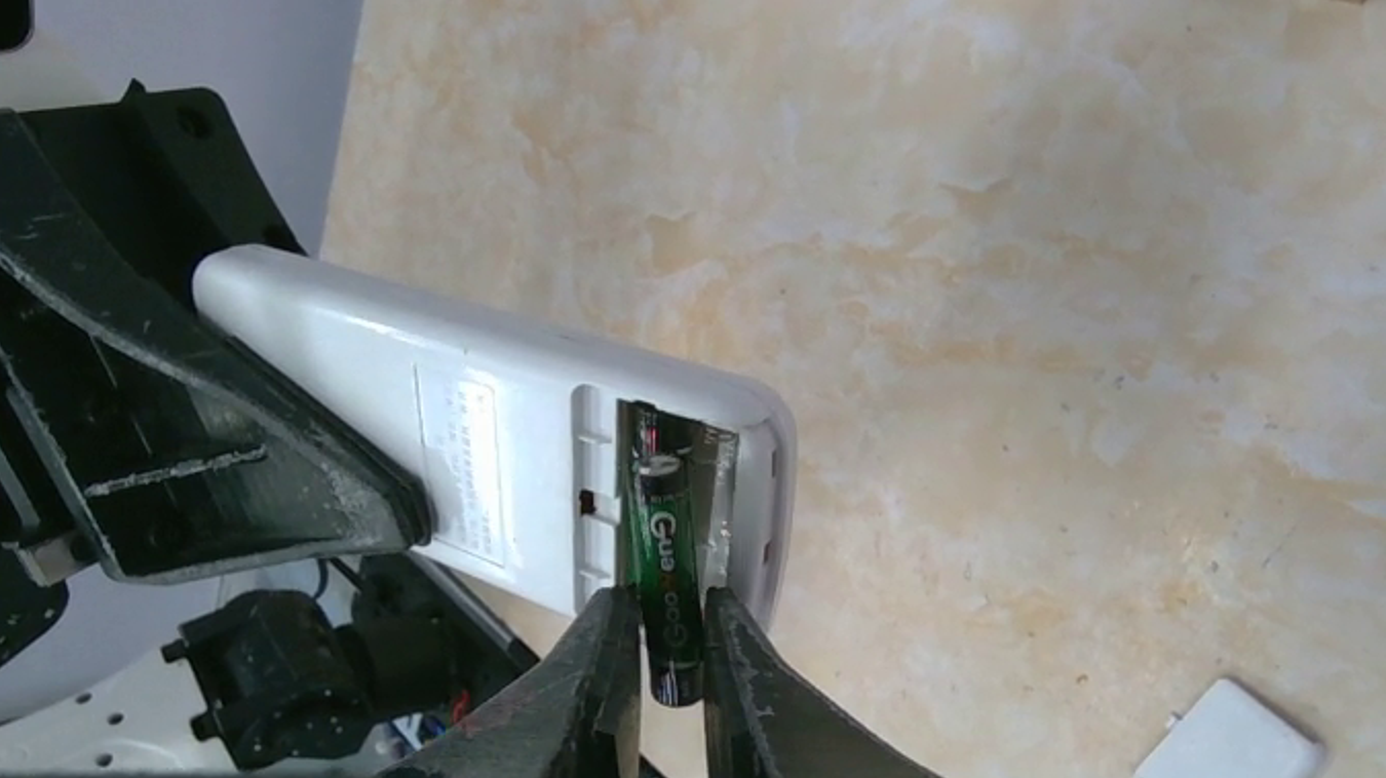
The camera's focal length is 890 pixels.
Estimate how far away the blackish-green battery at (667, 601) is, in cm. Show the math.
Real span ≈ 4.0 cm
Edge pixels: (653, 453), (677, 705)
Span in the image = √((677 - 653)² + (705 - 453)²) = 253 px
Depth = focal length × real span / span in the image = 890 × 4.0 / 253 = 14.1 cm
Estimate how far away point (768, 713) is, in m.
0.09
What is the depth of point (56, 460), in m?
0.19
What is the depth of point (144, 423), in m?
0.19
